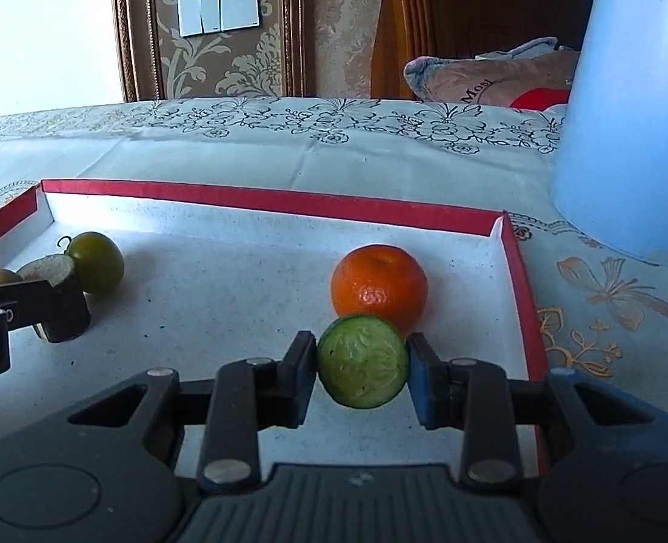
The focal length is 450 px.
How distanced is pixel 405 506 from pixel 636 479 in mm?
33

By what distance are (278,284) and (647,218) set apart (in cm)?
23.2

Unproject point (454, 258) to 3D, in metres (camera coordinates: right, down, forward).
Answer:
(0.065, -0.007, 0.238)

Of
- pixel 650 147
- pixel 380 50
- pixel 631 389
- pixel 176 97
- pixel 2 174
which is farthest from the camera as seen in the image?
pixel 380 50

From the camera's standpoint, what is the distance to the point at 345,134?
0.408 metres

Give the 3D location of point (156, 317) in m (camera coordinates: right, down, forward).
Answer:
(-0.090, 0.024, 0.215)

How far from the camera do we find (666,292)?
216mm

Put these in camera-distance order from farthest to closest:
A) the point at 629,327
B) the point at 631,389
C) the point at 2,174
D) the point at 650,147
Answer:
1. the point at 2,174
2. the point at 650,147
3. the point at 629,327
4. the point at 631,389

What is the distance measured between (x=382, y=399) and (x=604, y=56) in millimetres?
254

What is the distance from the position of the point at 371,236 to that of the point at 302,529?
0.202 meters

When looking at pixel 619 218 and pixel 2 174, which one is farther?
pixel 2 174

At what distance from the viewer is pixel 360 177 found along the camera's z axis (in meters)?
0.338

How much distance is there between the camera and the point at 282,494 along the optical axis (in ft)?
0.179

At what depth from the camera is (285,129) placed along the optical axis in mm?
429

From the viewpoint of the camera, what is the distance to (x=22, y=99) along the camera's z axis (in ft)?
2.292

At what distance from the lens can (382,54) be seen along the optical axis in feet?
3.419

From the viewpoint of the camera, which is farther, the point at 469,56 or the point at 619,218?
the point at 469,56

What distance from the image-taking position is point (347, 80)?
42.89 inches

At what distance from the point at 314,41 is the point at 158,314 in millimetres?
957

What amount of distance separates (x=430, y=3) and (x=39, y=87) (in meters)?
0.921

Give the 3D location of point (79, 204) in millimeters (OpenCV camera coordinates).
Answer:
(-176, -43, 274)

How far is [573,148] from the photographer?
0.889ft

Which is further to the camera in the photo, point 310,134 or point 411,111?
point 411,111
